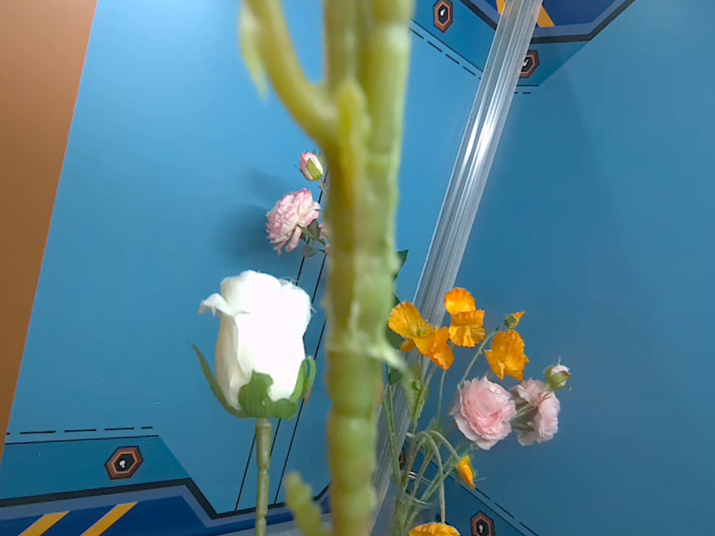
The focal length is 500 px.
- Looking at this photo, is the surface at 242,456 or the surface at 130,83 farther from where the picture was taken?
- The surface at 242,456.
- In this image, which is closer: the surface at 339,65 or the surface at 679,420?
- The surface at 339,65.
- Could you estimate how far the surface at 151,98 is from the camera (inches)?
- 21.4 inches.
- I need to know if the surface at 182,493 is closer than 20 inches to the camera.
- Nope.
